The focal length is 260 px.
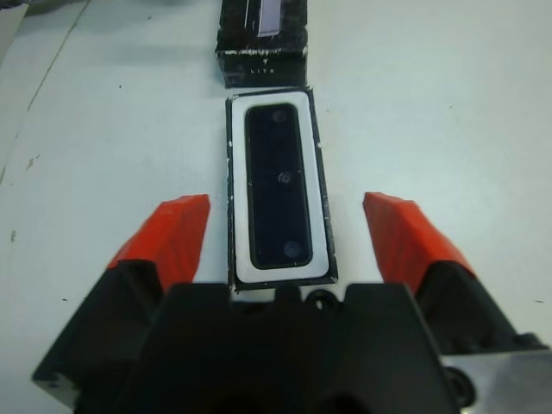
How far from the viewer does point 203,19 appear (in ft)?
0.629

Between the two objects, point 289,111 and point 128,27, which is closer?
point 289,111

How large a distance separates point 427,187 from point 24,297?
229 mm

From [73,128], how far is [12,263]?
9.0 cm

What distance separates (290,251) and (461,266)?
6.6 centimetres

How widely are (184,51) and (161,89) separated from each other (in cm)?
3.5

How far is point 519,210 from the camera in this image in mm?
136

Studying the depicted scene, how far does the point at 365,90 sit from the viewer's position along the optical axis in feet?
0.537

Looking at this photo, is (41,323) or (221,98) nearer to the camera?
(41,323)

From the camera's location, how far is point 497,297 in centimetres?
12.6

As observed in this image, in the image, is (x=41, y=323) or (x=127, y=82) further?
(x=127, y=82)

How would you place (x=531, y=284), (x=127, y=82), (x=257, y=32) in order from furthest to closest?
(x=127, y=82), (x=257, y=32), (x=531, y=284)

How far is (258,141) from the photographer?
135 mm

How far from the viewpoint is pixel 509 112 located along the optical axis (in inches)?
6.00

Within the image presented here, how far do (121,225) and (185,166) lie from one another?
0.164ft

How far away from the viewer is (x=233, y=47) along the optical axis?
14.8 cm

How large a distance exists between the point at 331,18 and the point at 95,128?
179mm

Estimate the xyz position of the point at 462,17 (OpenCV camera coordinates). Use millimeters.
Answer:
(125, -144, 175)

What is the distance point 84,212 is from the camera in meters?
0.150

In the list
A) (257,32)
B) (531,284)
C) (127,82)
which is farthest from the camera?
(127,82)

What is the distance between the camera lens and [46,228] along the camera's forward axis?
14.8 cm

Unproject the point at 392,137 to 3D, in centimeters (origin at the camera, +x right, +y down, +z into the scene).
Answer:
(6.5, -5.1, 15.3)

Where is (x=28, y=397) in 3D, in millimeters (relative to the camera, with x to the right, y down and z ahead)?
(-127, 87, 122)
